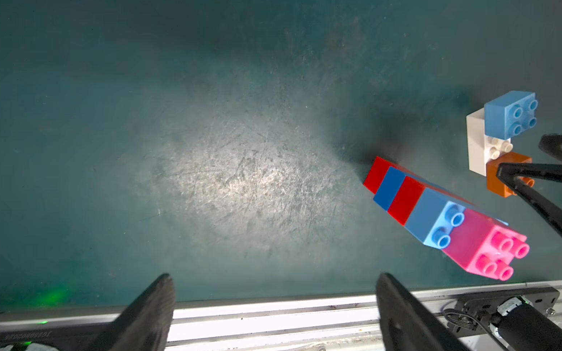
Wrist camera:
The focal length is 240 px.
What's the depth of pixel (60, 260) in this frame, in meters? 0.205 m.
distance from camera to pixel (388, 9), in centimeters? 19.2 cm.
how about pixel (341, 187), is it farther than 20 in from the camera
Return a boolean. False
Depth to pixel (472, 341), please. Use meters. 0.394 m.
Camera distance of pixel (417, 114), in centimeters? 23.4 cm.
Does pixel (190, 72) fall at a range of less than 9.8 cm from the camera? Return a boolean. False
